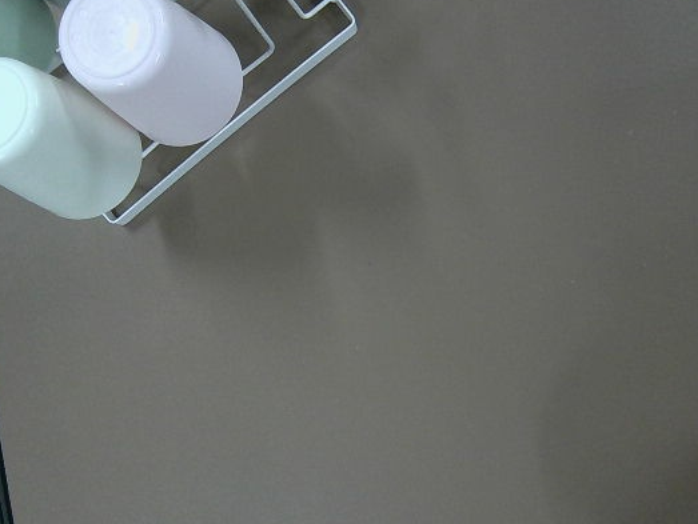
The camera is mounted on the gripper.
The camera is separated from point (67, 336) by 0.469 meters.
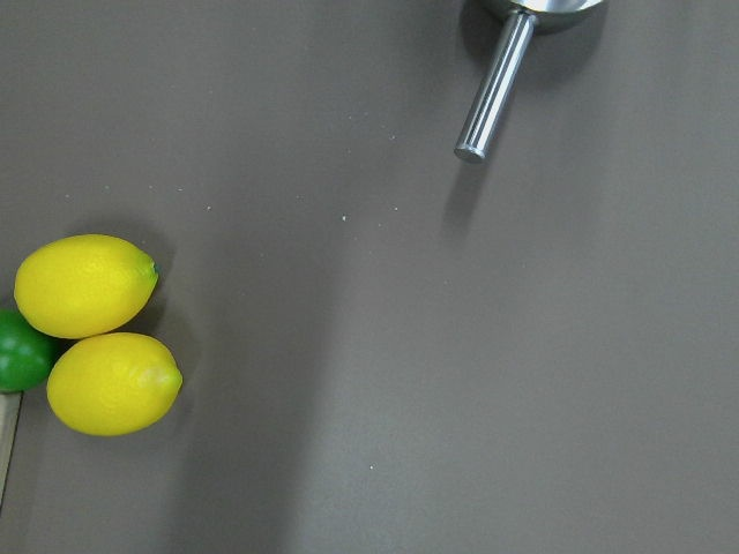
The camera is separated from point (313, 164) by 0.378 meters.
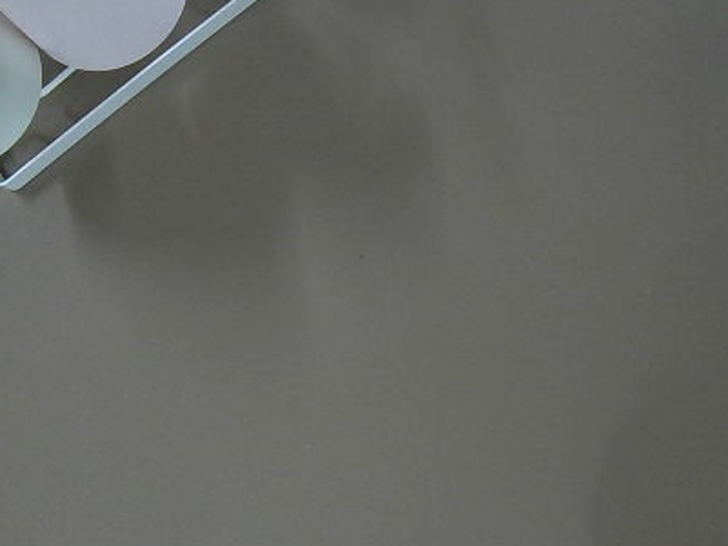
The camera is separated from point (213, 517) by 0.422 meters.
